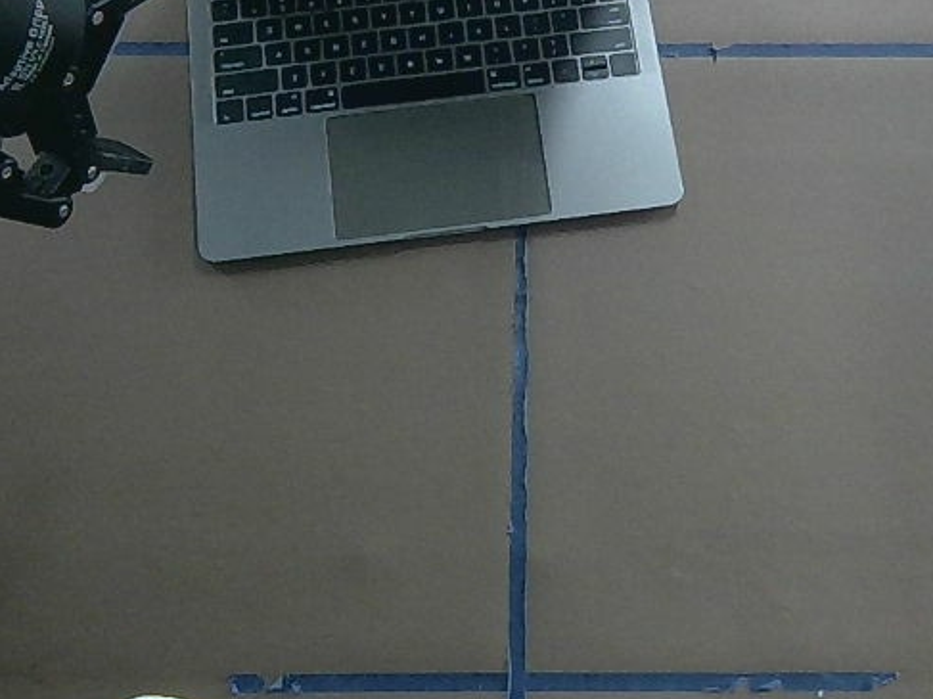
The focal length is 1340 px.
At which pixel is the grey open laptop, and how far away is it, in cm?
(407, 16), 89.5 cm
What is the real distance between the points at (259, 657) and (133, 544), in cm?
10.1
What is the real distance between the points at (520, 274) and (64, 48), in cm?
42.7
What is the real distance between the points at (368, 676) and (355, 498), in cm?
10.0
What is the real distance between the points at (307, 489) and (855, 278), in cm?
36.1
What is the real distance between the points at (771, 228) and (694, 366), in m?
0.104
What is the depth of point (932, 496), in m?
0.795
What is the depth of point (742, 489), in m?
0.796
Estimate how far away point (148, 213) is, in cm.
85.6
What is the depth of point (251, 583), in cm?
77.6
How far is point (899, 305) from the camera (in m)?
0.834
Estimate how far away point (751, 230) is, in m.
0.854
